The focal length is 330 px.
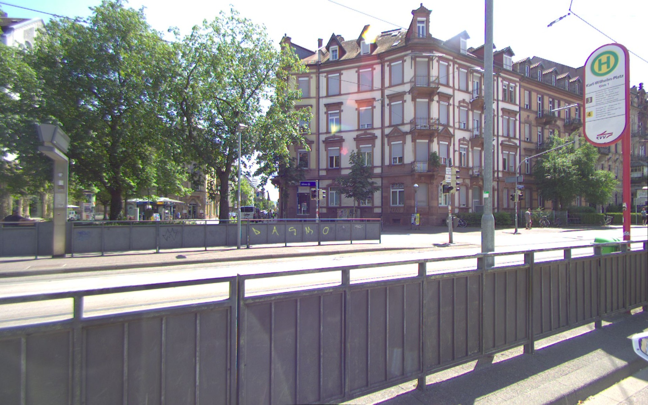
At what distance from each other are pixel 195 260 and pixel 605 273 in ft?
28.1

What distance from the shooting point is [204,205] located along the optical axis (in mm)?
66685

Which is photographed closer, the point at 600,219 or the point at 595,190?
the point at 595,190

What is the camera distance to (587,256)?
3882 millimetres

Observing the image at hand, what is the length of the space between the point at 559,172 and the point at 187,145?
32.9 metres

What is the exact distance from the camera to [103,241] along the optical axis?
962cm

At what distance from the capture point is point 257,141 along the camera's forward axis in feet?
65.5

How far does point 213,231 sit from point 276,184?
25.7m

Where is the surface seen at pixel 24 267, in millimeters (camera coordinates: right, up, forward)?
(-6696, -1324, 7378)

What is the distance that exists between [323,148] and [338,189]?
23.6 feet

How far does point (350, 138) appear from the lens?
109 feet

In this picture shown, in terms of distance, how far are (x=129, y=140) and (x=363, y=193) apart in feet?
57.4

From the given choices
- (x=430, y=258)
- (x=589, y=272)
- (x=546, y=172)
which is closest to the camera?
(x=589, y=272)

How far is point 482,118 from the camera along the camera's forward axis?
3166mm

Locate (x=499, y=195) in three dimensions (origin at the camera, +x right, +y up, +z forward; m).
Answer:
(18.34, 0.92, 35.21)

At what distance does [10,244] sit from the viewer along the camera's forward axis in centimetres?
864

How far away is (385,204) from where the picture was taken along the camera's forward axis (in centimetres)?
3147

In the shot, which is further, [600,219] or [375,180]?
[600,219]

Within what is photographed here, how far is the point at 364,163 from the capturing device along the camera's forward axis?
92.7 feet

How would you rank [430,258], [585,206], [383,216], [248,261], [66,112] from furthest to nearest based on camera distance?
[585,206]
[383,216]
[66,112]
[430,258]
[248,261]

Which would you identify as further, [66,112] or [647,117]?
[647,117]

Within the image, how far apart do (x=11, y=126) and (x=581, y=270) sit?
68.3 feet

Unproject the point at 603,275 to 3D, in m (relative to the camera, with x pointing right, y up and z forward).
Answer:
(3.37, -0.83, 4.04)
